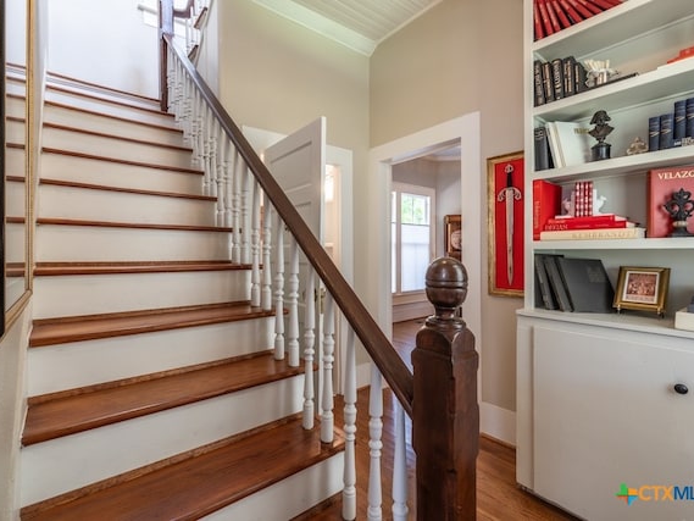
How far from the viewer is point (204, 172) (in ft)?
7.66

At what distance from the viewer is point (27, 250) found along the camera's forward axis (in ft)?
3.04

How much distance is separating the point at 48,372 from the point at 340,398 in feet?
6.95

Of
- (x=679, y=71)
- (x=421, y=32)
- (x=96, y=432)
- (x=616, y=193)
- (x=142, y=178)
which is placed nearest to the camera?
(x=96, y=432)

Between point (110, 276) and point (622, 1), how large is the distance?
8.53 feet

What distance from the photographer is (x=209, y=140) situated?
224 centimetres

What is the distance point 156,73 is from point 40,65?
7.84ft

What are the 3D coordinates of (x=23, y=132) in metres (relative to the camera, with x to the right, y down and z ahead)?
(-0.81, -0.32, 0.83)

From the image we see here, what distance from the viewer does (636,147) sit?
5.30ft

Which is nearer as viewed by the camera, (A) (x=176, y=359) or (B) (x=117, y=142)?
(A) (x=176, y=359)

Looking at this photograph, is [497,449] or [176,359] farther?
[497,449]

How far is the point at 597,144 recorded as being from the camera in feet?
5.60

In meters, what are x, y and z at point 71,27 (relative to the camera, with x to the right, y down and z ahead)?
(-2.73, -2.31, 3.27)

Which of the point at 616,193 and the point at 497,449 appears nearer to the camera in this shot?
the point at 616,193

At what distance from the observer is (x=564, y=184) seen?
192 cm

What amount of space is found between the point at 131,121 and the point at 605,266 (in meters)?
3.17

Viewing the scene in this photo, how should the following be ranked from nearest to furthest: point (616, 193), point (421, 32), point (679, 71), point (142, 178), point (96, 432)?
point (96, 432)
point (679, 71)
point (616, 193)
point (142, 178)
point (421, 32)

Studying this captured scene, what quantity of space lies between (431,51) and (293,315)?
239 cm

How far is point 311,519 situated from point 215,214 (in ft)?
5.67

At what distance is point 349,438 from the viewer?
113 cm

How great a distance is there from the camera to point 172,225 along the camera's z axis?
194 cm

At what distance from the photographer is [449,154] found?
18.5 ft

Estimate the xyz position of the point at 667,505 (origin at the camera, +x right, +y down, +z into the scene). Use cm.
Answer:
(122, 94, 134)
